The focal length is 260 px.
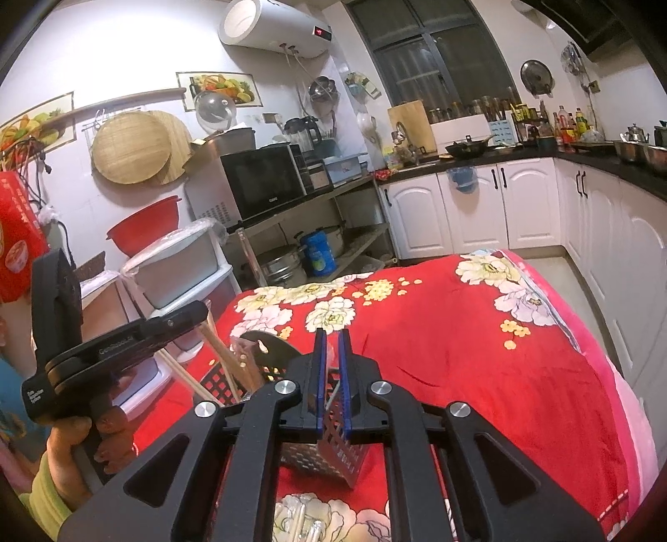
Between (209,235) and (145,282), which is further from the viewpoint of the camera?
(209,235)

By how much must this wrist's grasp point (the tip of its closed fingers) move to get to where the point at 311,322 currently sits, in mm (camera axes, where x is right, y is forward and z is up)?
(-42, 384, -63)

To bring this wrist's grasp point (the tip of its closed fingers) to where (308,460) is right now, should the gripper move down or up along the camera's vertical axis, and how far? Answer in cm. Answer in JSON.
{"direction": "down", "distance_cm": 14.3}

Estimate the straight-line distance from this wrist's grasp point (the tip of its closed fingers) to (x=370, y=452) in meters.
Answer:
0.196

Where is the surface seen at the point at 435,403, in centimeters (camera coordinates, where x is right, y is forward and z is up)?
(11.9, 25.1, -14.9)

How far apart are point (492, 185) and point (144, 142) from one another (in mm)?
1875

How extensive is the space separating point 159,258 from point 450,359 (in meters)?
0.728

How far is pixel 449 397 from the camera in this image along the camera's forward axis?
0.827 feet

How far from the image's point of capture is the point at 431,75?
5.378 feet

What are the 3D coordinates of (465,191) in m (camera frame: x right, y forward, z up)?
(0.835, 1.387, 0.518)

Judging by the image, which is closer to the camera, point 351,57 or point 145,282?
point 145,282

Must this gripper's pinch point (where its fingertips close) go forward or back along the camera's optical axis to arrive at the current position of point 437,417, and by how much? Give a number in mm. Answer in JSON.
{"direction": "back", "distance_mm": 61}

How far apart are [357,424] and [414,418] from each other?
0.017 metres

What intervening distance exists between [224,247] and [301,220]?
2.458ft

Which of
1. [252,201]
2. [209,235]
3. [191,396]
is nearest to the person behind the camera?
[191,396]

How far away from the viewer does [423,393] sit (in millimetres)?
272

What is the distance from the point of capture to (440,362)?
311 mm

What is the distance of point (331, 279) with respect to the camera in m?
1.188

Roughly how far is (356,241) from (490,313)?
124.0cm

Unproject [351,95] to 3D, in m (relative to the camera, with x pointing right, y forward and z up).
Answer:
(0.167, 1.751, 1.482)

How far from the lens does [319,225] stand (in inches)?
69.57

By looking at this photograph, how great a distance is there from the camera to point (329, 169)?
135.6 cm

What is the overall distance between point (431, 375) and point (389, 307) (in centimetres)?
19.5

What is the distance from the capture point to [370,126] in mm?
1833

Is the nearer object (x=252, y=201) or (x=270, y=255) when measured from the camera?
(x=252, y=201)

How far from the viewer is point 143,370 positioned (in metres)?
0.573

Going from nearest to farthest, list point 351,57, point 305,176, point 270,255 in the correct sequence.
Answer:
point 270,255, point 305,176, point 351,57
